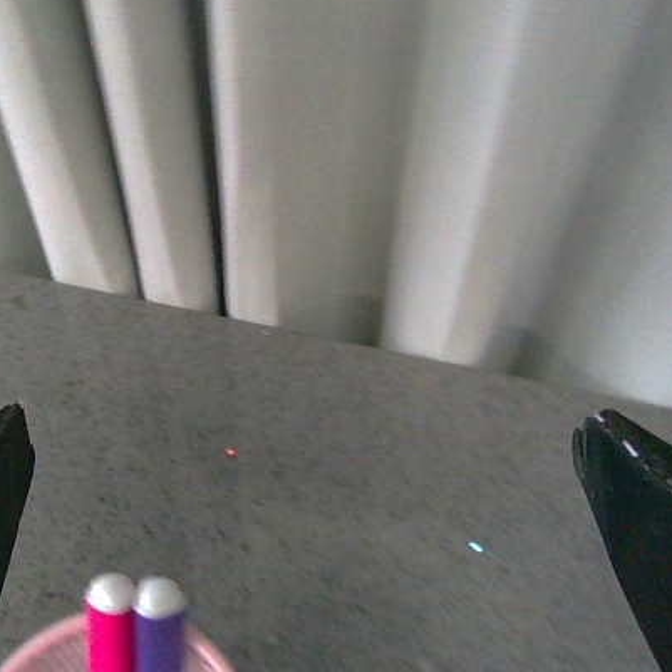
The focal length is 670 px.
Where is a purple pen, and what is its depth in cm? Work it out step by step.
Pixel: (161, 600)
Edge pixels: (134, 624), (183, 624)
Size in pixels = 183 - 134 = 49 px
Real size: about 1.4 cm
Depth = focal length * real size / size in pixels = 670 * 1.4 / 49 = 19.1 cm
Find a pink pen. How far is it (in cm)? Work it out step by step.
Pixel: (109, 595)
Edge pixels: (87, 622), (133, 622)
Size in pixels = 133 - 87 = 46 px
Real size: about 1.4 cm
Depth = focal length * real size / size in pixels = 670 * 1.4 / 46 = 20.4 cm
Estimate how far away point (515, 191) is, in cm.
33.4
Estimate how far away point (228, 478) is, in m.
0.361
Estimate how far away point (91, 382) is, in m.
0.411
